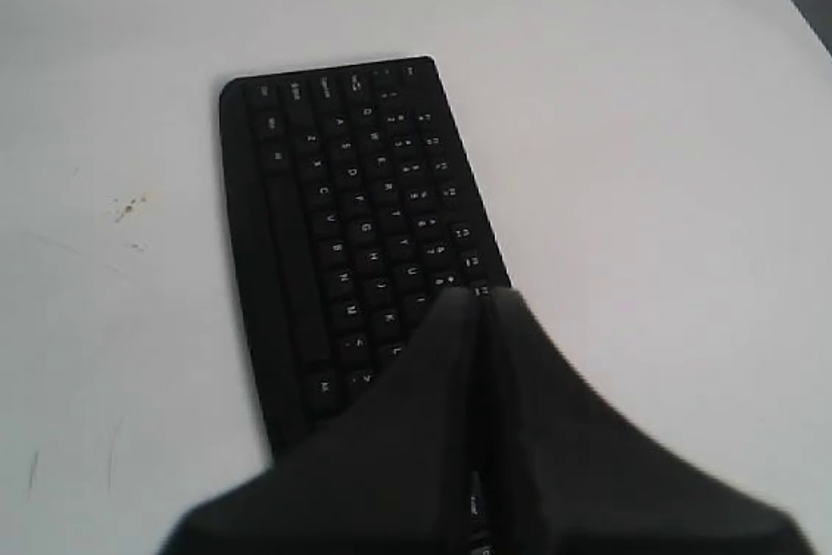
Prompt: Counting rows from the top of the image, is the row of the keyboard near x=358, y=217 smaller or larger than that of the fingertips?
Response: smaller

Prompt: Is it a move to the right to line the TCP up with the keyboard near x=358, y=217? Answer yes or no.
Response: no

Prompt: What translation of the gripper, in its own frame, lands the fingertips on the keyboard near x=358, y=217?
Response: left by 64 millimeters, then down by 98 millimeters, then forward by 292 millimeters

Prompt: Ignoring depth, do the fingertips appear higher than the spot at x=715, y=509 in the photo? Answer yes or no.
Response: yes

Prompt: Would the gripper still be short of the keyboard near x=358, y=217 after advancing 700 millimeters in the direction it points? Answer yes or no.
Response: no

